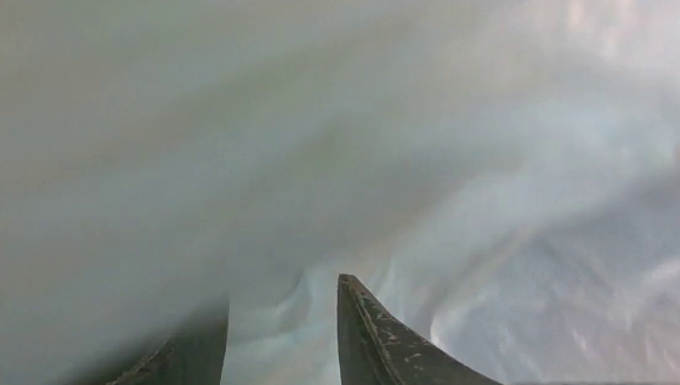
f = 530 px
Which is nearest the camera out of the spot at 62,362 and the spot at 400,340? the spot at 400,340
For this image, determine the depth of the spot at 194,334. (in centimeters) 10.1 cm
Measure how far the spot at 194,334 and the spot at 400,340 are from each other. (in centimeters) 4.0 cm
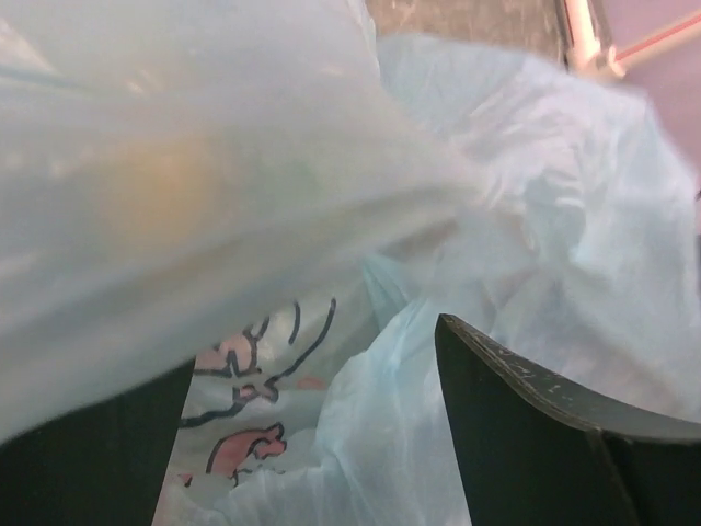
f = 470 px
Which is nearest the camera out of the spot at 180,457 and the spot at 517,493? the spot at 517,493
For this image, determine the depth of the spot at 66,326. (in centimeters) 20.3 cm
Measure how far the spot at 180,457 and the spot at 72,29 are from each other. (in centimeters) 22.4 cm
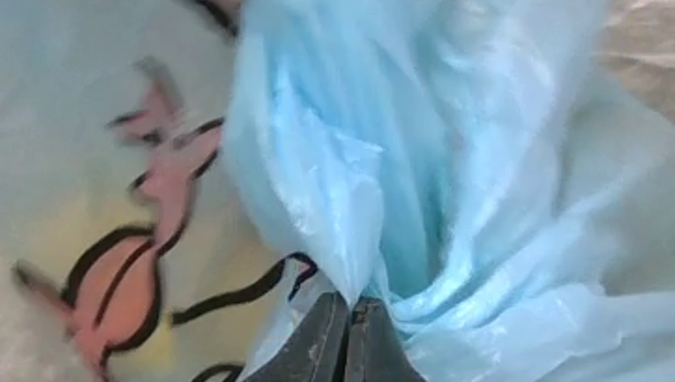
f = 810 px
Which is nearest the camera out of the spot at 413,54 and the spot at 336,347? the spot at 336,347
For this image, determine the depth of the spot at 353,138. (in centimeters) 15.1 cm
Measure how far the spot at 461,142 and the spot at 413,54 are from each other. (in centimeters) 1.9 cm
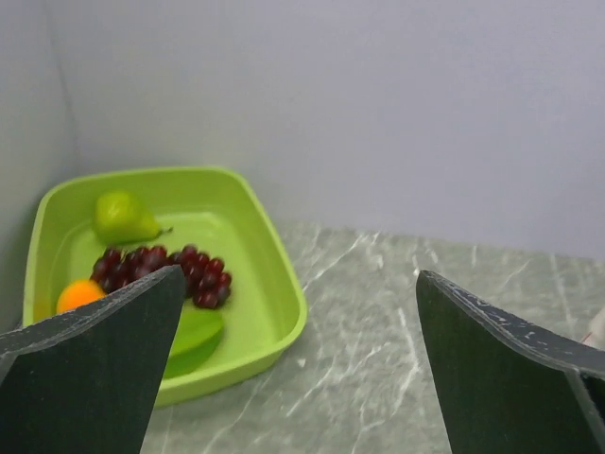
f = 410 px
Which is nearest the camera out of the spot at 579,85 and the spot at 104,332? the spot at 104,332
For this image, determine the depth of the spot at 573,317. (in centimeters) 61.3 cm
Measure how far the spot at 451,214 and the spot at 104,332 are from each other. (in centimeters) 66.5 cm
